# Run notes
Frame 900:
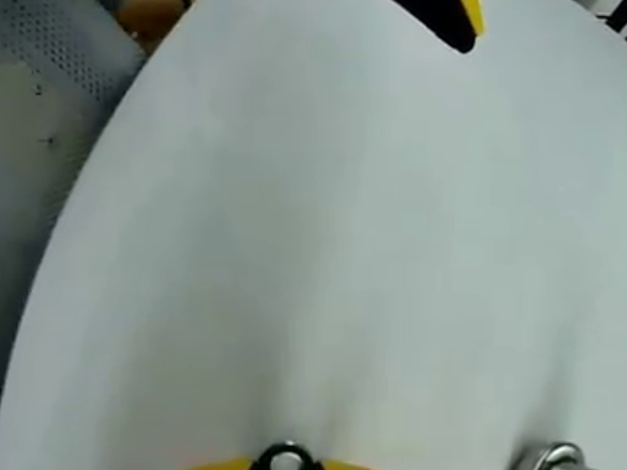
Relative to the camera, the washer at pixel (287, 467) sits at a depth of 4.3 inches.
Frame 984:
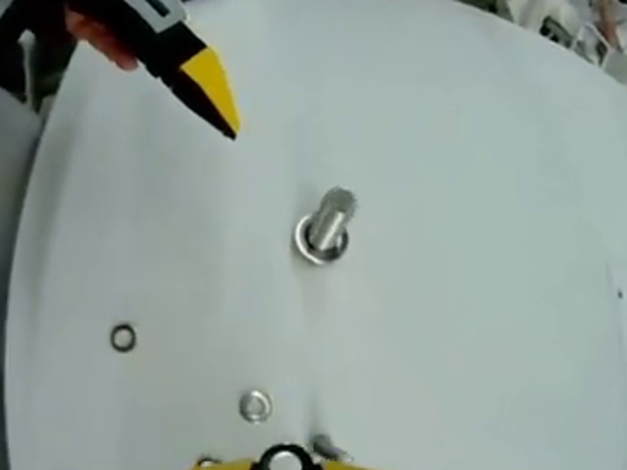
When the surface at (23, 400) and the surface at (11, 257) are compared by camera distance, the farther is the surface at (11, 257).
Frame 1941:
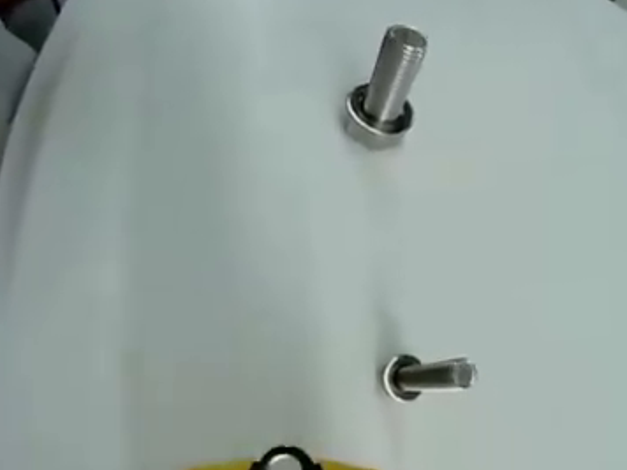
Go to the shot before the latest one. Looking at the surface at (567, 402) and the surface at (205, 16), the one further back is the surface at (205, 16).
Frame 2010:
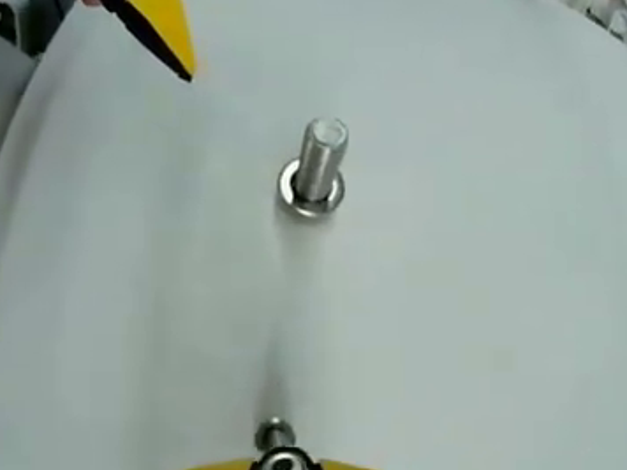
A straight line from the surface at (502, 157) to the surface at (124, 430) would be 12.2 inches long.
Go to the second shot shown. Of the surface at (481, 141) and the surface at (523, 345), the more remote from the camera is the surface at (481, 141).
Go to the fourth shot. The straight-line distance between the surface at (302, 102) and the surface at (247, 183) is 2.9 inches.
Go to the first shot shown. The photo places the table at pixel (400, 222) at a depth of 5.8 inches.
